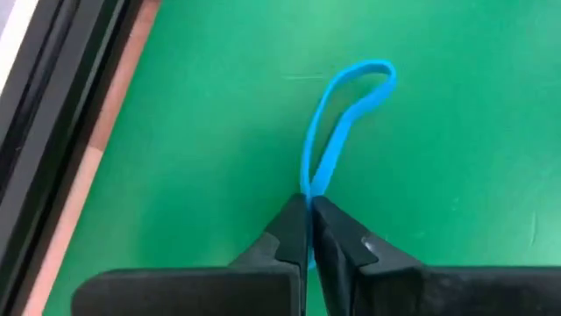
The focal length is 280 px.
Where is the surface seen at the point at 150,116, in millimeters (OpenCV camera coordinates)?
(-50, -17, 107)

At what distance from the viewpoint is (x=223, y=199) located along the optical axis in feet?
0.352

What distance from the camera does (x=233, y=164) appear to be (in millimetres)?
108

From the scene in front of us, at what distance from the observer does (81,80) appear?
0.320 ft

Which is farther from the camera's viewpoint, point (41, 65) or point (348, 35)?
point (348, 35)

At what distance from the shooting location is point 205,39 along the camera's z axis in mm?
108

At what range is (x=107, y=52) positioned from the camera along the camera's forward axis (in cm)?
10.3

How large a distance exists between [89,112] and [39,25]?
0.030m

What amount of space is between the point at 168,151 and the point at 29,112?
1.73 inches

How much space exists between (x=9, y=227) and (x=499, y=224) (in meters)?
0.178

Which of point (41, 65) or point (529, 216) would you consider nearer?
point (41, 65)

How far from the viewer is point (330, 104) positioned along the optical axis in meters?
0.109

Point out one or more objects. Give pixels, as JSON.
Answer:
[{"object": "blue band", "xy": [345, 123]}]

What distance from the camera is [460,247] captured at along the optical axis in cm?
11.1

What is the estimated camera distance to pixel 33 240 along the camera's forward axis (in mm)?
101

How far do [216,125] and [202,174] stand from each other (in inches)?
0.75

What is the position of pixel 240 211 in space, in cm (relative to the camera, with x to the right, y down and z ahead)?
(-1.6, 1.9, 10.7)
